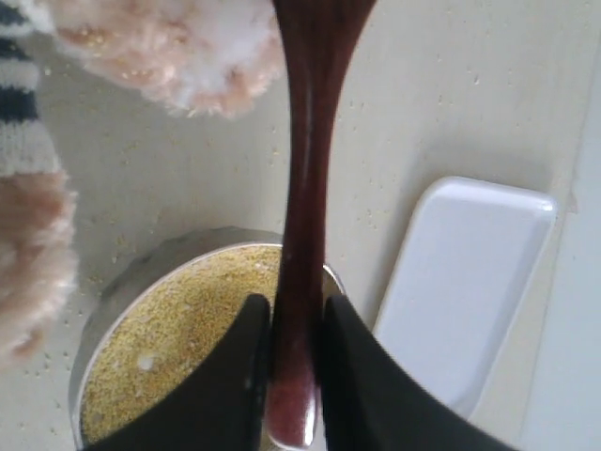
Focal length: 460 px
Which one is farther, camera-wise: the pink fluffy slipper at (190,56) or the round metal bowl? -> The round metal bowl
